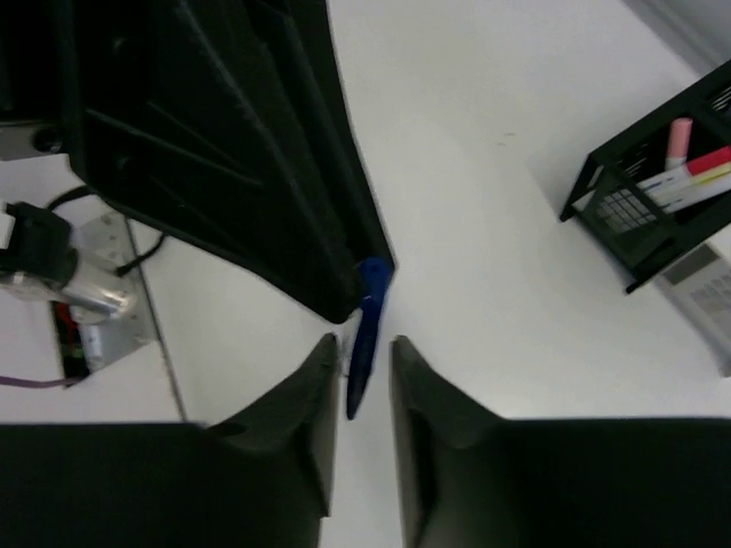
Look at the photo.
Can you tell how far the black holder seen at (585, 188) is from the camera? A rough figure will do. Answer: 17 in
Which has more distance from the camera: the white holder seen at (703, 280) or the blue pen seen at (368, 303)? Answer: The white holder
What's the as-the-crow-flies distance from the white holder seen at (703, 280) to pixel (391, 437)? A rough figure will do. Answer: 12 in
Where along the depth axis is pixel (295, 207), counting from the camera? A rough figure will do. Answer: 4 in
Please tell me the depth of pixel (385, 251) as seen from the camera. A rough figure will do. Answer: 4 in
Estimate the distance between the camera and pixel (391, 437). A rough figure will do. Answer: 18 in
Is distance camera to pixel (641, 144) smaller than 11 in? Answer: Nope
